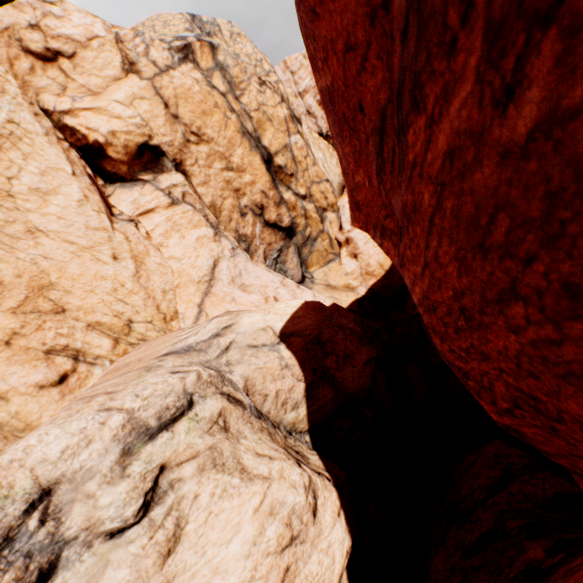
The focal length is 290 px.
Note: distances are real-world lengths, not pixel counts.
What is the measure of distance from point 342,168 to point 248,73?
2027cm

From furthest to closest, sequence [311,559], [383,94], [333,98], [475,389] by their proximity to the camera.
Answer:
[311,559]
[333,98]
[475,389]
[383,94]

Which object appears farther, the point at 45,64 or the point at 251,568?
the point at 45,64

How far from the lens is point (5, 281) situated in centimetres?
859

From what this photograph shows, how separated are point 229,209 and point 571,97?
18.9m

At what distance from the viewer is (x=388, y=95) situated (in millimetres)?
2520

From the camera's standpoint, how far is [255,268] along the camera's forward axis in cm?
1521

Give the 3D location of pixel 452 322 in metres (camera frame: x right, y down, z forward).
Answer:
(1.43, 0.27, 2.60)

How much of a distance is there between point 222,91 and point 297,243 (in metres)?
11.2

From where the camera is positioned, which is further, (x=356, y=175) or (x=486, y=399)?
(x=356, y=175)

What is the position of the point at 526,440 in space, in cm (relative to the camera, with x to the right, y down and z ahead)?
(213, 135, 264)

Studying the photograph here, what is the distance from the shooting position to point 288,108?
23625mm

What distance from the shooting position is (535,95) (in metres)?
1.25

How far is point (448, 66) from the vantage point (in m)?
1.69

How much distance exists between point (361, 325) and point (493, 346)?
10.5 metres

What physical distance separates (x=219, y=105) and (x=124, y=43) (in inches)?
226

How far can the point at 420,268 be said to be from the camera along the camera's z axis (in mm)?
2801

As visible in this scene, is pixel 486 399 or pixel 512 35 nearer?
pixel 512 35

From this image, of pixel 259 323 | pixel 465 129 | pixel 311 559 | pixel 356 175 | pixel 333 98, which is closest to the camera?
pixel 465 129

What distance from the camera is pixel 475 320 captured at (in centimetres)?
226

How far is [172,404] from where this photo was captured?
559 cm

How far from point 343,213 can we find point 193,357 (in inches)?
807

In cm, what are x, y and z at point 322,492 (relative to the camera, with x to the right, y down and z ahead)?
(65, 413, 599)
